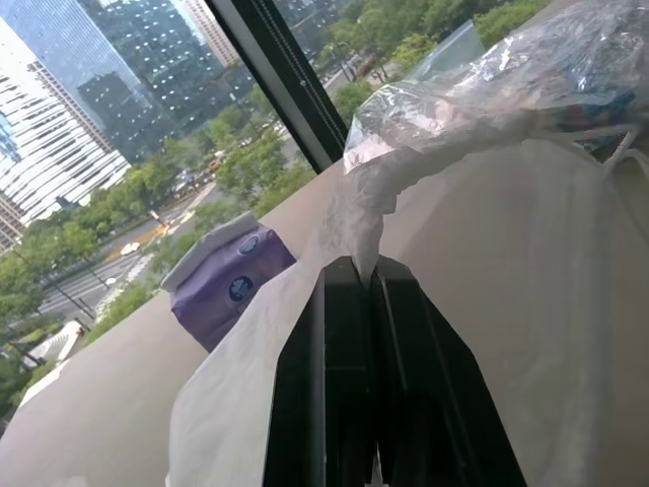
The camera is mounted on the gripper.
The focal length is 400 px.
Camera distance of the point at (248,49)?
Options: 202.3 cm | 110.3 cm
110.3 cm
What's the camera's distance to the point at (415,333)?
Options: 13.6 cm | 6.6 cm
6.6 cm
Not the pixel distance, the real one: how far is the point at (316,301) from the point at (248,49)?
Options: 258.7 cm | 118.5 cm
118.5 cm
